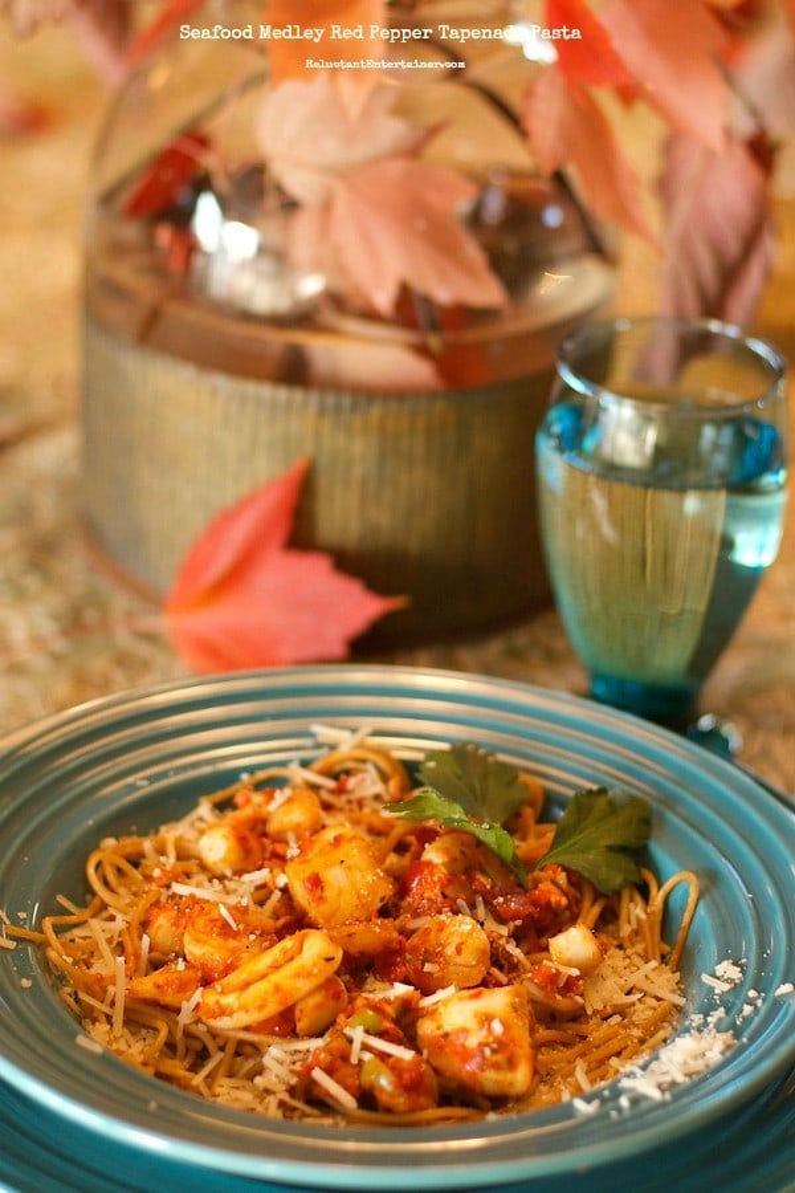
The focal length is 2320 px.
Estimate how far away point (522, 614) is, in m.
0.98
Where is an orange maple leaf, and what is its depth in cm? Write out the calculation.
Location: (371, 200)
Edge pixels: (273, 89), (475, 306)
Apparent size = sqrt((475 - 273)^2 + (306 - 89)^2) = 296 px
True size ≈ 11.1 cm
Distance = focal length * true size / apparent size = 2320 * 11.1 / 296 = 87.0 cm
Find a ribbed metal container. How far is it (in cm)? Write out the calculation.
Location: (358, 488)
Edge pixels: (84, 428), (533, 524)
Apparent size = sqrt((533 - 84)^2 + (524 - 428)^2) = 459 px
True size ≈ 18.3 cm
Distance = focal length * true size / apparent size = 2320 * 18.3 / 459 = 92.5 cm
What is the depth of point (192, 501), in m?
0.94
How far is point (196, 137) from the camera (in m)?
0.95
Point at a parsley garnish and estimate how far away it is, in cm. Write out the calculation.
Location: (504, 792)
Edge pixels: (422, 778), (639, 847)
Apparent size = sqrt((639 - 422)^2 + (847 - 778)^2) = 228 px
True size ≈ 7.2 cm
Distance = focal length * true size / apparent size = 2320 * 7.2 / 228 = 73.3 cm
